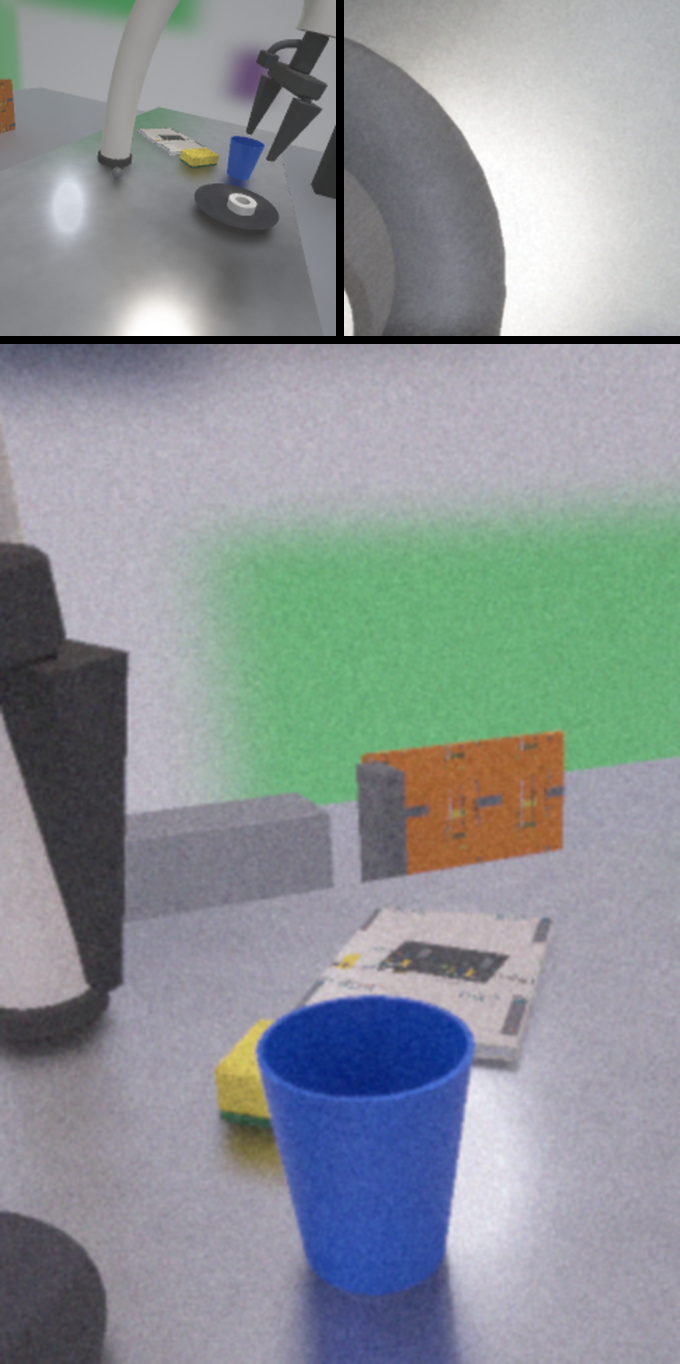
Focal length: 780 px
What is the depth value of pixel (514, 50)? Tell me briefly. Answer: Roughly 30.3 cm from the viewpoint.
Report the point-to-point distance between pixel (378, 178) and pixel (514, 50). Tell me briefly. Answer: Roughly 7.3 cm in a straight line.
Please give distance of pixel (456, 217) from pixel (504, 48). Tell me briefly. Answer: About 7.0 cm.
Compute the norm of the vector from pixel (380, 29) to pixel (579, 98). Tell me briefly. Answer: Estimated: 8.1 cm.
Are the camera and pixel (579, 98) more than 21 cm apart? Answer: Yes.
